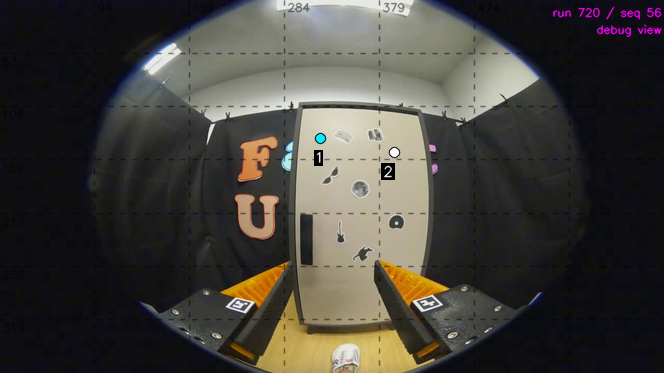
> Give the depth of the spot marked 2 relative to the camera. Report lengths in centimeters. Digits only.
41.2
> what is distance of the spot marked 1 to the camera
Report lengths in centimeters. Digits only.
41.7
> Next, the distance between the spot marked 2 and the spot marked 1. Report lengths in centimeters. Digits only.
19.6
